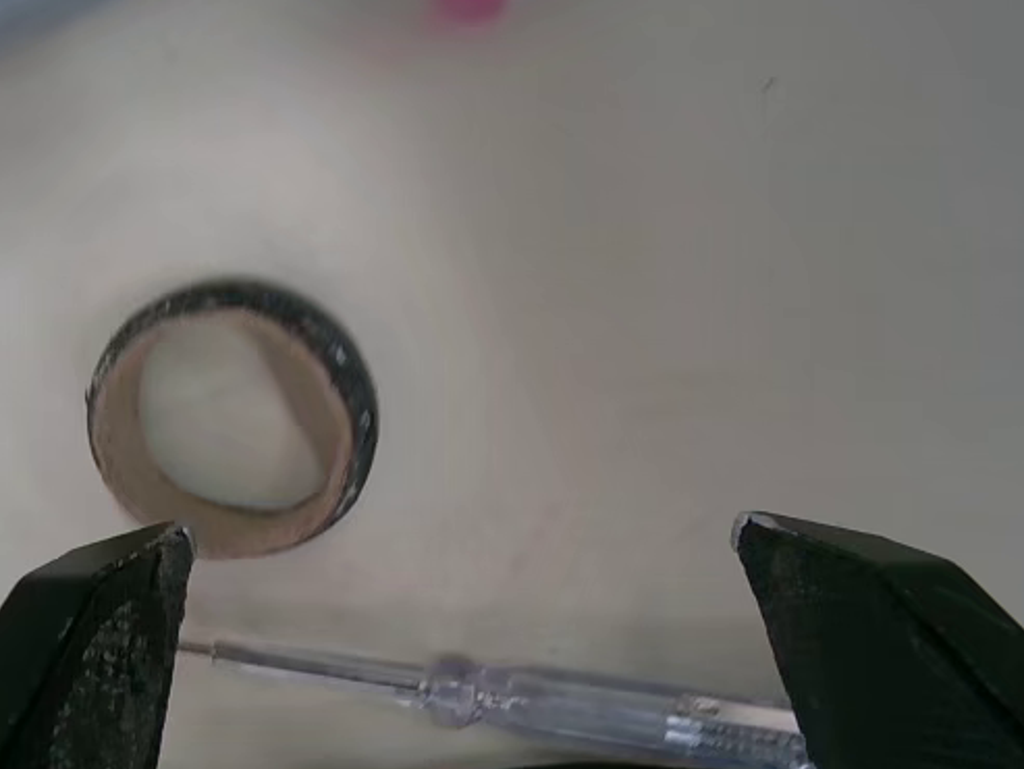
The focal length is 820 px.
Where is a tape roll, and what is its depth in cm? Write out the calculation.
Pixel: (322, 377)
Edge pixels: (189, 289), (276, 549)
Apparent span = √((276 − 189)² + (549 − 289)²) = 274 px
Actual span ≈ 4.0 cm
Depth = focal length × actual span ÷ apparent span = 820 × 4.0 ÷ 274 = 12.0 cm
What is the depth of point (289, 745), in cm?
14.8
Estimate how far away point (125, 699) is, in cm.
7.9
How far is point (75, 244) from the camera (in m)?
0.115
